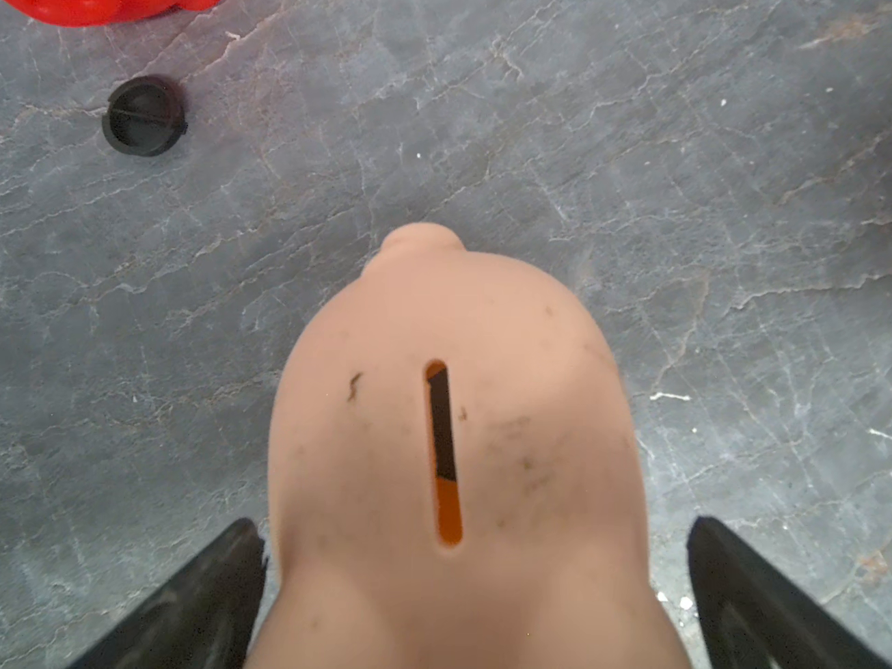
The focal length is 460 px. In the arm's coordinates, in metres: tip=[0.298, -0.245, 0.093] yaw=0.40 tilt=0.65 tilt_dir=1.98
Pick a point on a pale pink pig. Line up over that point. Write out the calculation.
Pale pink pig: pixel (452, 426)
Going straight down, the gripper lands at: (473, 531)
Error right in the image: about -0.004 m
Error up in the image: about 0.021 m
Image right, in the arm's axes = (cos(yaw), sin(yaw)) = (cos(0.40), sin(0.40)) = (0.921, 0.389)
Image up, in the arm's axes = (-sin(yaw), cos(yaw)) = (-0.389, 0.921)
Move = error right * image right + error up * image up = -0.004 * (0.921, 0.389) + 0.021 * (-0.389, 0.921) = (-0.012, 0.018) m
New position = tip + move = (0.298, -0.245) + (-0.012, 0.018) = (0.286, -0.227) m
Length of the move = sqrt((-0.012)^2 + 0.018^2) = 0.022 m
Lined up before moving (within 0.02 m)? 0.022 >= 0.02, so no
